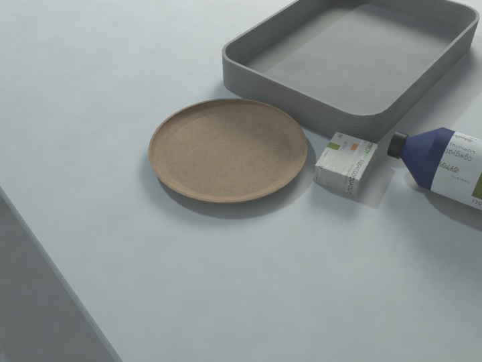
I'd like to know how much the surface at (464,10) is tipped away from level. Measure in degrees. 89
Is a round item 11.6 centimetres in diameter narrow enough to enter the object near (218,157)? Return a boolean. true
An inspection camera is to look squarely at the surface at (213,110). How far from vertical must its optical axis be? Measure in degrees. 21
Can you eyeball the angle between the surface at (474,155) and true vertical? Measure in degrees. 67
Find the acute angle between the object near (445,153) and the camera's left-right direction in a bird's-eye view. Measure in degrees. 33
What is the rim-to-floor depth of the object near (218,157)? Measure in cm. 1.0
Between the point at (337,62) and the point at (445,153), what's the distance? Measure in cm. 28.8
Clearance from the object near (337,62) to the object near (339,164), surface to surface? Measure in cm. 0.9
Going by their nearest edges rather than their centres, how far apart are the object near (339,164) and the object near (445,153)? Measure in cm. 1.4
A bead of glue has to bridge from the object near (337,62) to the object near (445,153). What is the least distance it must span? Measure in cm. 3.1
